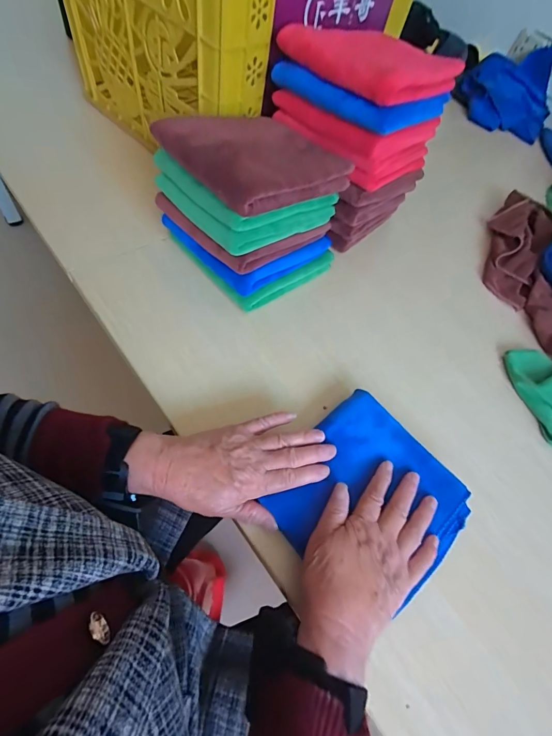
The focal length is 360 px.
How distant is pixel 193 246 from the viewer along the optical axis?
49.0 centimetres

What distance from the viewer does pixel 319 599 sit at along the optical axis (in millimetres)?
276

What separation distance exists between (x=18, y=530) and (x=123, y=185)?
37.50 inches

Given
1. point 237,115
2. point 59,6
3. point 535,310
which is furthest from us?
point 59,6

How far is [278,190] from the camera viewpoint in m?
0.375

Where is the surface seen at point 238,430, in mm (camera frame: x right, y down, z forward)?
(-38, 62, 361)

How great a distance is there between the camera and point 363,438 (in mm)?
386

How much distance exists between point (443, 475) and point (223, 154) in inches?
16.02

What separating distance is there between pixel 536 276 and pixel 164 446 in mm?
645

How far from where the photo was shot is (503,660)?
1.114ft

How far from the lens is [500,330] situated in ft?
1.785

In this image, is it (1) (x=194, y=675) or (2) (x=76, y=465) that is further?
(1) (x=194, y=675)

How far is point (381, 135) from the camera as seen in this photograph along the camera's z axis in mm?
440

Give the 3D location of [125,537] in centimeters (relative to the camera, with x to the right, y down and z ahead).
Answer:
(-9.0, 10.2, 21.7)

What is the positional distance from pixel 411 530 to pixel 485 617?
134mm

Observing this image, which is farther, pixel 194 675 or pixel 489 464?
pixel 489 464

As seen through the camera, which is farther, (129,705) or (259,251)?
(259,251)

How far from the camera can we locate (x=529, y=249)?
629 mm

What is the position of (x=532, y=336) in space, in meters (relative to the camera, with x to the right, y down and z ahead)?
(0.391, -0.048, 0.551)

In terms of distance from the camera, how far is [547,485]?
1.427 feet

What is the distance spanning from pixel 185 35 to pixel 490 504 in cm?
71.5

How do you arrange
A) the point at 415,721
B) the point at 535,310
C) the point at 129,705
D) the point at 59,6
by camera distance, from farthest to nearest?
the point at 59,6 → the point at 535,310 → the point at 415,721 → the point at 129,705

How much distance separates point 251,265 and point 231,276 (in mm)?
32
